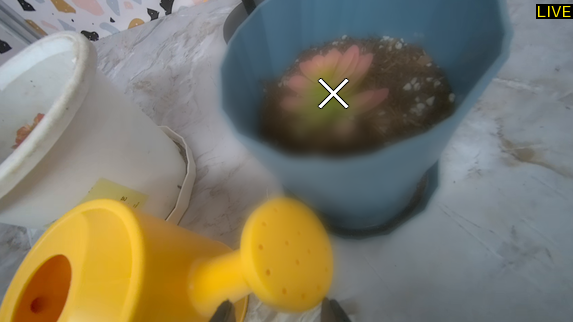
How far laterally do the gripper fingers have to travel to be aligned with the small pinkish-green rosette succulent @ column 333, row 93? Right by 32 millimeters.
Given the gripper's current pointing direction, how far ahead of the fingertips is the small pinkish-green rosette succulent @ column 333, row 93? Approximately 90 millimeters.
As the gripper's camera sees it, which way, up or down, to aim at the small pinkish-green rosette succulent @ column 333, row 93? Up.
